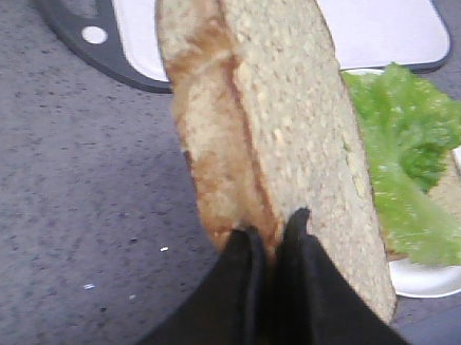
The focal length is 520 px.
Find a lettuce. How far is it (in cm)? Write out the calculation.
Position in the image: (412, 123)
Edges: (398, 65), (449, 264)
Size in pixels = √((449 - 398)² + (264 - 65)²) = 205 px
Real size ≈ 14.9 cm
Depth = focal length · real size / size in pixels = 520 · 14.9 / 205 = 37.8 cm
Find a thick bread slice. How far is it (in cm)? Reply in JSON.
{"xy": [262, 108], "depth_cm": 12.8}
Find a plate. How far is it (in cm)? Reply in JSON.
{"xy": [416, 281], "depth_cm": 35.4}
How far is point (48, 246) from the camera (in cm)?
29.5
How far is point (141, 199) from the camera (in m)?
0.327
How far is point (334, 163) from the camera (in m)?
0.166
